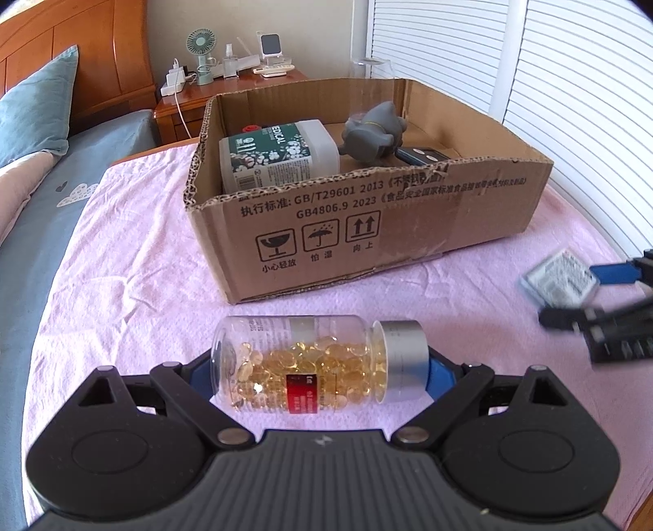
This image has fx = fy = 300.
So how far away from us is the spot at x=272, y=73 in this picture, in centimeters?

About 81.3 cm

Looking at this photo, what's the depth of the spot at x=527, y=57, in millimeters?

About 371 mm

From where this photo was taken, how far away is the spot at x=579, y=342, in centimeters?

About 15.6 cm

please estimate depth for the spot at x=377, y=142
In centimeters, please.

About 22.9 cm

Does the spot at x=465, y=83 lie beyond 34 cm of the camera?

Yep

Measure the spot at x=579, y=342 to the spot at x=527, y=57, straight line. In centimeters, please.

About 55.9 cm

